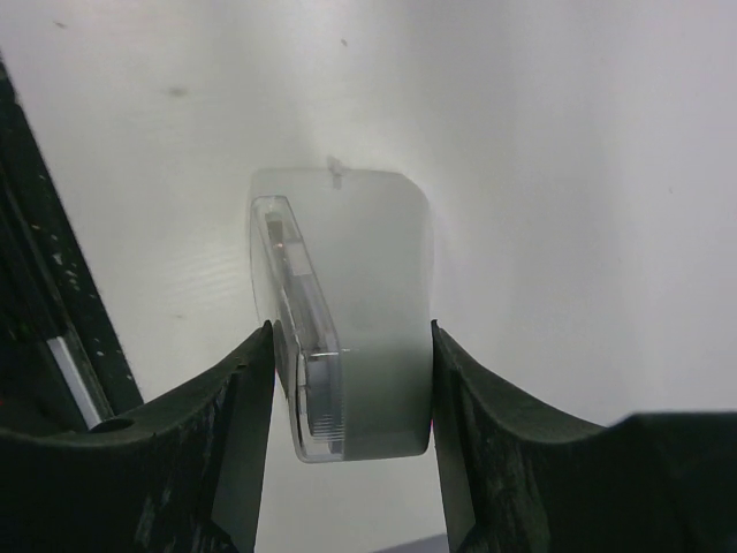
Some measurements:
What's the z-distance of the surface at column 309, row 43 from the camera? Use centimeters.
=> 26.7
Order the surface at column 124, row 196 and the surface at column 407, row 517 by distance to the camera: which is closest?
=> surface at column 124, row 196
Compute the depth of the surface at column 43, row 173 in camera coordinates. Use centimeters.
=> 27.3
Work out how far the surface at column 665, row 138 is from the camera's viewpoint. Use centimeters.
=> 31.3
